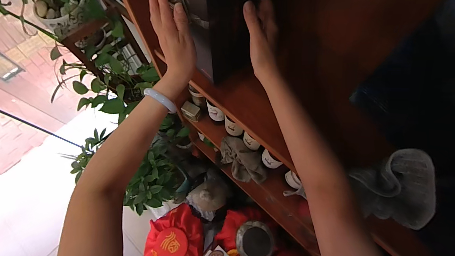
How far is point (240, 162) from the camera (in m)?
0.740
